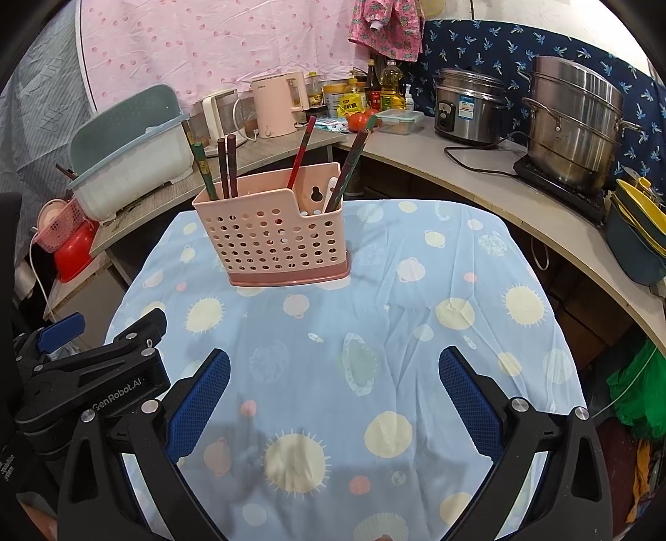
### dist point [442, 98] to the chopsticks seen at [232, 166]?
76.3cm

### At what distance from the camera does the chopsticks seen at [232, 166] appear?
22.5cm

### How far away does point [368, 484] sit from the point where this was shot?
17.9cm

